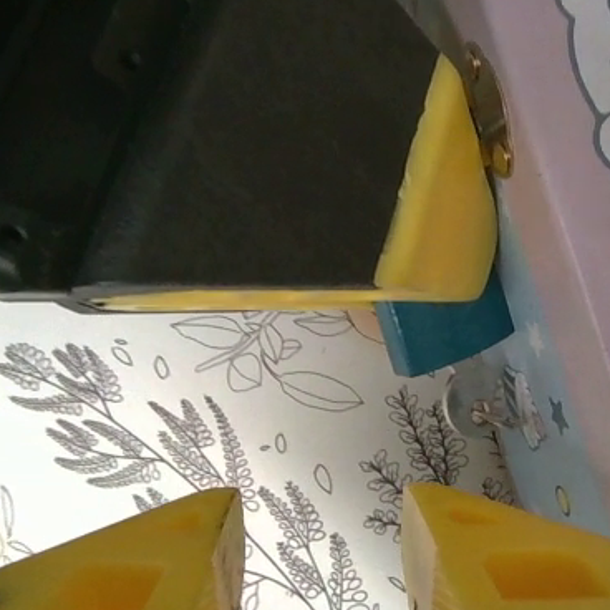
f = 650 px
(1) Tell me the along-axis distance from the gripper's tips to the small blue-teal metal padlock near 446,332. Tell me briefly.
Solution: 1 inch from the fingertips.
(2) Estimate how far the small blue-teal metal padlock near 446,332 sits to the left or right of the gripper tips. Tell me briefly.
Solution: Something like 1 inch to the right.
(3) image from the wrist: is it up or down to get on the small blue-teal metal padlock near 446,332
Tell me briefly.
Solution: Up from the camera's view.
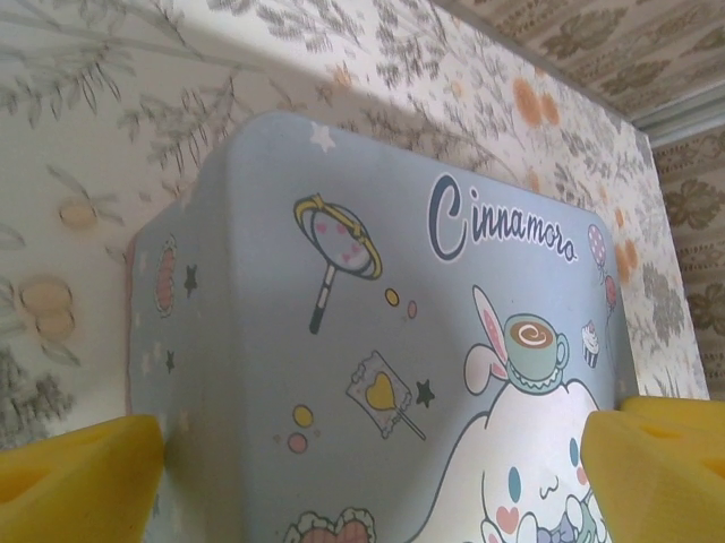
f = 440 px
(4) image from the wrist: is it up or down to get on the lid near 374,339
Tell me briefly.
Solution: Up from the camera's view.
